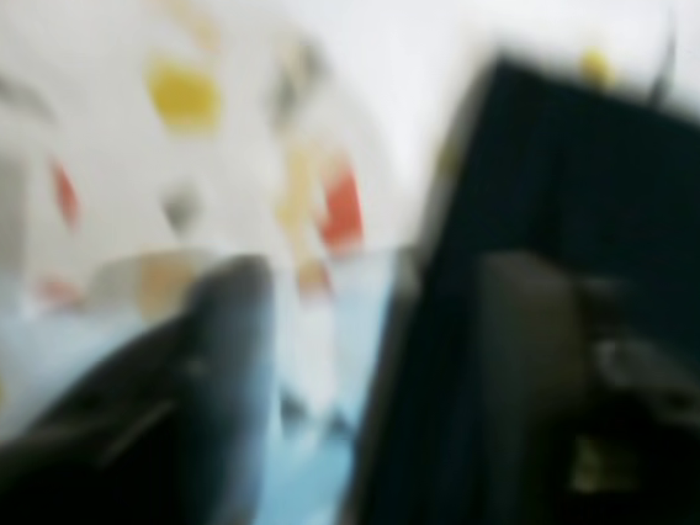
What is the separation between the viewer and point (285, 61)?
0.130m

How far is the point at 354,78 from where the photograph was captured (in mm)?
132

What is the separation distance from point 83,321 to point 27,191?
2.5cm

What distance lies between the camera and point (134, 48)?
0.418 feet

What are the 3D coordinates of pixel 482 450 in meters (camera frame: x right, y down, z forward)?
(0.027, 0.038, 0.130)

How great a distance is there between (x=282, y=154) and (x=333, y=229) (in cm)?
1.7

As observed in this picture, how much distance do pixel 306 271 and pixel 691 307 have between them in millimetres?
82

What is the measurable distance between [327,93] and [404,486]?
7.8 centimetres

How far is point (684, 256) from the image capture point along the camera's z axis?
0.137 m

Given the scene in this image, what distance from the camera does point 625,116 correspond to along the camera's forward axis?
133 millimetres

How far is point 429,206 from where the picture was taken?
134mm

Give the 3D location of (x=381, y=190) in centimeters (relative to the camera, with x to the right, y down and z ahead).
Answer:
(0.6, -1.4, 13.5)

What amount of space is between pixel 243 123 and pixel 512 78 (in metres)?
0.053

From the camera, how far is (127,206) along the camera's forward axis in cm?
13.0

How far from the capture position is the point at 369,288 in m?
0.135

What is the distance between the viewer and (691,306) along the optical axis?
13.8cm

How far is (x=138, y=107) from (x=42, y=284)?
3.8 centimetres

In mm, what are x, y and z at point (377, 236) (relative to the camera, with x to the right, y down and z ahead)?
(6, -5, 136)
